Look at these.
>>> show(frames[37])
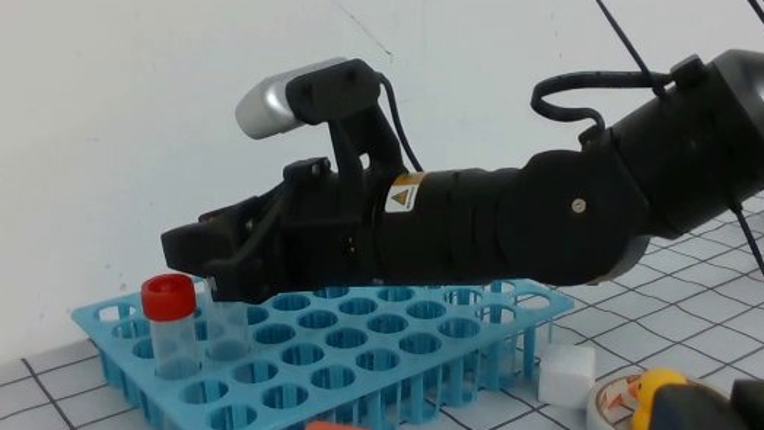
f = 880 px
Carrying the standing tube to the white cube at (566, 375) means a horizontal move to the right in the frame.
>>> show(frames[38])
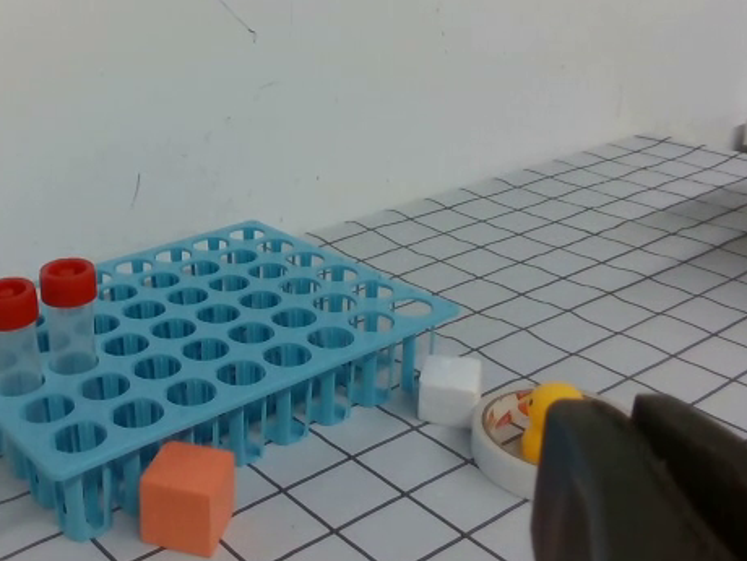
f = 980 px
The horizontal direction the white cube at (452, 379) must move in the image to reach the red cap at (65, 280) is left.
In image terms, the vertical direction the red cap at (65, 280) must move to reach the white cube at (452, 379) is down.
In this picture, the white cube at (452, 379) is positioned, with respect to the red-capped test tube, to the right.
